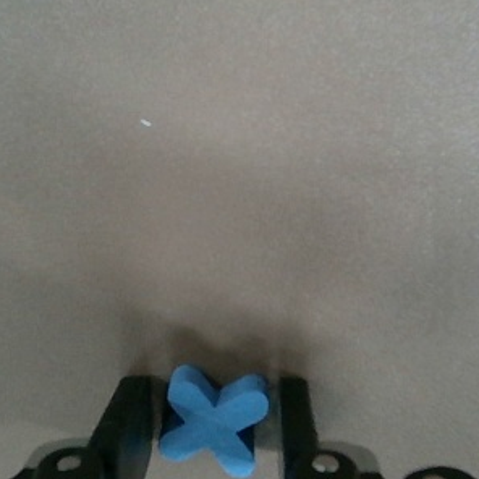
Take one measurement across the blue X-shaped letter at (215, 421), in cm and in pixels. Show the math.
Real size ≈ 2.1 cm
Edge pixels: (171, 415), (254, 427)
Size in pixels = √((254 - 171)² + (427 - 415)²) = 84 px
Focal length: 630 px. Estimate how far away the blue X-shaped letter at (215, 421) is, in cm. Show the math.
Depth = focal length · real size / size in pixels = 630 · 2.1 / 84 = 15.8 cm
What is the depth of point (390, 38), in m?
0.136
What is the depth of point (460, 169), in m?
0.142
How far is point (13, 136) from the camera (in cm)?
14.2
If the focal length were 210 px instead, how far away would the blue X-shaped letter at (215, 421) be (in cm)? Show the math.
Depth = focal length · real size / size in pixels = 210 · 2.1 / 84 = 5.2 cm
